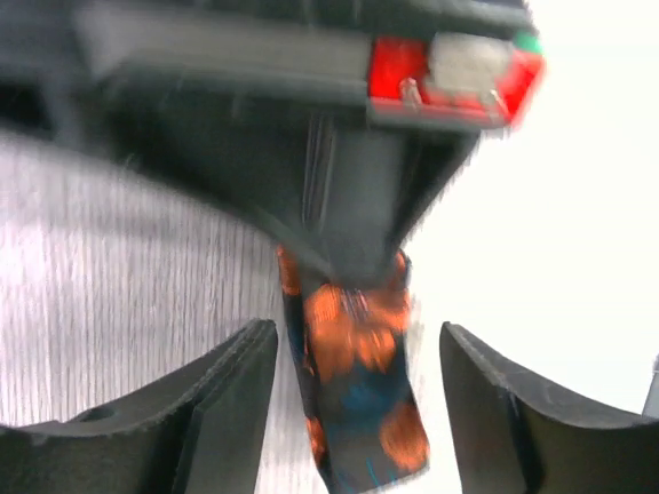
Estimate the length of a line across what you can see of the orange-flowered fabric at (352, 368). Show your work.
True size ≈ 3.5 cm
Endpoints: (298, 375), (406, 363)
Size in pixels = √((406 - 298)² + (375 - 363)²) = 109 px
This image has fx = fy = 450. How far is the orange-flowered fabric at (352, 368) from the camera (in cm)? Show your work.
Depth = focal length · true size / size in pixels = 450 · 3.5 / 109 = 14.4 cm
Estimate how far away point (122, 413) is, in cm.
7.3
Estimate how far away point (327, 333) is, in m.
0.136
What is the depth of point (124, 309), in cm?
15.2
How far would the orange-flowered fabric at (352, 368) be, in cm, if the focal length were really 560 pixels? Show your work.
Depth = focal length · true size / size in pixels = 560 · 3.5 / 109 = 18.0 cm
